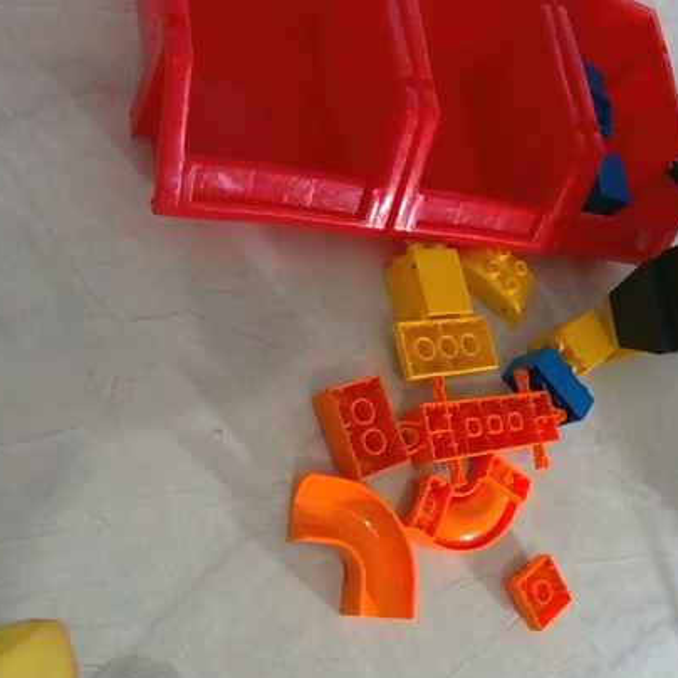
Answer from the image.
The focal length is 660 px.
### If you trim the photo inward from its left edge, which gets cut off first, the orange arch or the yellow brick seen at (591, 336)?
the orange arch

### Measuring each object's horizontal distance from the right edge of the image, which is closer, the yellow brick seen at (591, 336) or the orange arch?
the yellow brick

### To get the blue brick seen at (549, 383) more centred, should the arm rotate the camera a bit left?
no

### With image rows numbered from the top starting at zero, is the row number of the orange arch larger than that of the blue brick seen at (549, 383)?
yes

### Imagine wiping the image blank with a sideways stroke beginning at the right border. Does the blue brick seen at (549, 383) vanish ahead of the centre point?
yes

